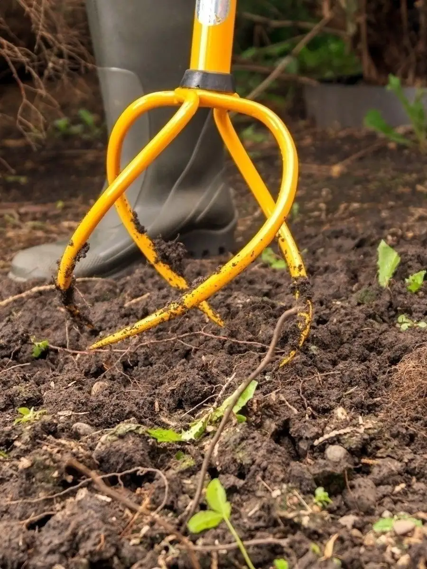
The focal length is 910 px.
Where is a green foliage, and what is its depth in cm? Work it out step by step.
Location: (205, 419)
Endpoints: (160, 442), (254, 392)
Size in pixels = sqrt((254 - 160)^2 + (442 - 392)^2) = 106 px
Physical size: about 7.6 cm
Distance = focal length * physical size / size in pixels = 910 * 7.6 / 106 = 65.2 cm
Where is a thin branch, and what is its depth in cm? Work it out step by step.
Location: (233, 404)
Endpoints: (183, 527), (294, 307)
Size in pixels = sqrt((294 - 183)^2 + (527 - 307)^2) = 246 px
Physical size: about 16.7 cm
Distance = focal length * physical size / size in pixels = 910 * 16.7 / 246 = 61.8 cm
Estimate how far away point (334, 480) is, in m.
0.61
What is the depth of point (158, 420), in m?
0.67
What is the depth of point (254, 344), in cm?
75.1
